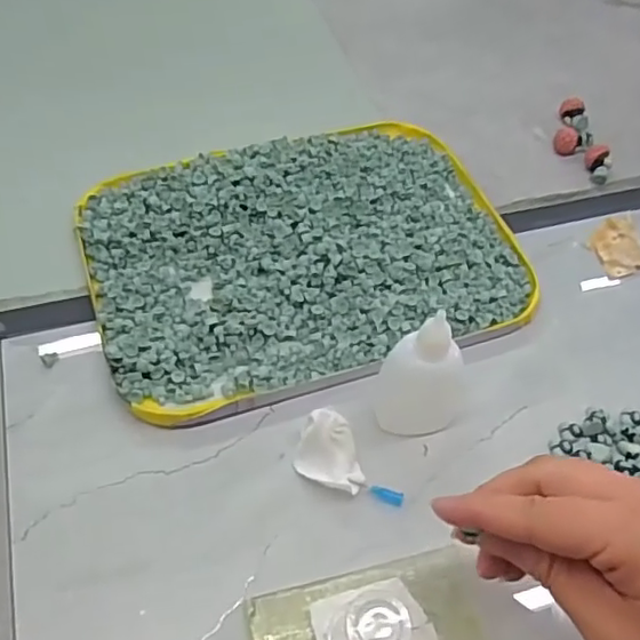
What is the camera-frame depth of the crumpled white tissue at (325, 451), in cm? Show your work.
Opposite edges: (294, 455), (366, 480)
Real size across the view ≈ 4.0 cm
Apparent size = √((366 − 294)² + (480 − 455)²) = 76 px
Focal length ≈ 670 px
Distance from the camera = focal length × real size ÷ apparent size = 670 × 4.0 ÷ 76 = 35.3 cm
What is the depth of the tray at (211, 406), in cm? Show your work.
Opposite edges: (94, 317), (494, 206)
Real size across the view ≈ 27.2 cm
Apparent size = √((494 − 94)² + (317 − 206)²) = 415 px
Distance from the camera = focal length × real size ÷ apparent size = 670 × 27.2 ÷ 415 = 43.9 cm
